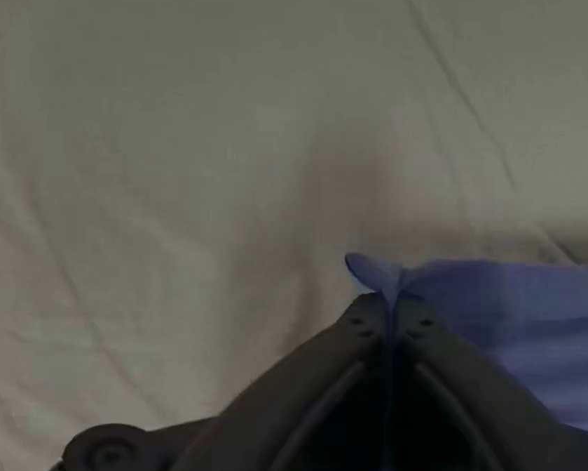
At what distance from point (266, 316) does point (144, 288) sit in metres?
0.071

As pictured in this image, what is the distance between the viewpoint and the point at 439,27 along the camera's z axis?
0.260 metres

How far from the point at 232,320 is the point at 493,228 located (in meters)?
0.146

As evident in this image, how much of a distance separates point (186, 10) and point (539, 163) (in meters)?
0.312

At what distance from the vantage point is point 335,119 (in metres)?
0.240

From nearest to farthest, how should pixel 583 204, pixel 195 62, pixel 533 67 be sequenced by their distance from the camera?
pixel 583 204 → pixel 533 67 → pixel 195 62

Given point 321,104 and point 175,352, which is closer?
point 175,352

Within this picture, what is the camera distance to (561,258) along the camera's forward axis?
18.4 cm

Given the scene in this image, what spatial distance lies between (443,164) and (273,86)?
12.6cm

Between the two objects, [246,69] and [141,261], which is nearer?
[141,261]

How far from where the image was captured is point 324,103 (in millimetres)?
246

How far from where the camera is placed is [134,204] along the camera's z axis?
240 millimetres

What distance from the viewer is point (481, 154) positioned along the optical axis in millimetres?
215

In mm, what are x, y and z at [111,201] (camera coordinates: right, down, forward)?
(-117, -16, 243)

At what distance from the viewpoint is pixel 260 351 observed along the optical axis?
19.8 centimetres

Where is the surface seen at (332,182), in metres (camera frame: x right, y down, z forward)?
(0.022, -0.030, 0.224)

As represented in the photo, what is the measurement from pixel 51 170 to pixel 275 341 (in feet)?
0.657

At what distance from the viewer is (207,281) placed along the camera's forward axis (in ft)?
0.705

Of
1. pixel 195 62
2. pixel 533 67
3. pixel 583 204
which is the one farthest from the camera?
pixel 195 62

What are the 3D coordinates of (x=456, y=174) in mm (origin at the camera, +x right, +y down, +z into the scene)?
(93, -33, 213)

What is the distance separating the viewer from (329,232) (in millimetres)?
214

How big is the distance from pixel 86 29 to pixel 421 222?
13.76 inches
